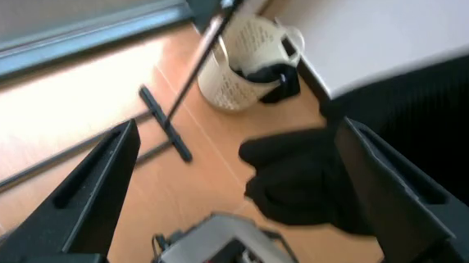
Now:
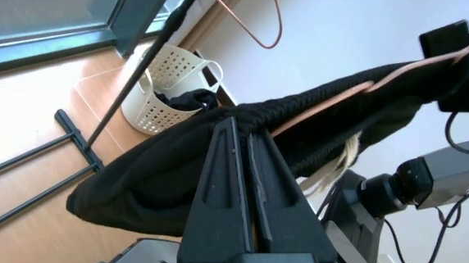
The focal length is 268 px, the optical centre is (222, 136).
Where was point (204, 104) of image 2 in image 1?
[283, 79]
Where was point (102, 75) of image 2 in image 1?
[180, 51]
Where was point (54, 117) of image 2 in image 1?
[138, 93]
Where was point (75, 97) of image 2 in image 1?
[156, 73]
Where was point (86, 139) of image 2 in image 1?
[165, 114]
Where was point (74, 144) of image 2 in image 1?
[155, 119]
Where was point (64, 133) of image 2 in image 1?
[146, 108]
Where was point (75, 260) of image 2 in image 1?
[156, 226]
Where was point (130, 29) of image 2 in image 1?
[206, 4]
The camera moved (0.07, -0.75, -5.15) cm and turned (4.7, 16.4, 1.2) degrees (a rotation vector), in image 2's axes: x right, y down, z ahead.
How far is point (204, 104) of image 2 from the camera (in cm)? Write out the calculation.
Same point in image 1: (283, 79)
Lens distortion: small
Corrected for the turn = (283, 79) rotated by (-4.7, -16.4, -1.2) degrees = (204, 102)
Shift in y = 102 − 104 = -2 px, too small to triangulate
Depth ≈ 122.4 cm
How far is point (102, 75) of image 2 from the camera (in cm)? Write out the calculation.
Same point in image 1: (180, 51)
Lens distortion: small
Corrected for the turn = (180, 51) rotated by (-4.7, -16.4, -1.2) degrees = (96, 70)
Shift in x = 96 − 102 = -6 px, too small to triangulate
Depth ≈ 132.2 cm
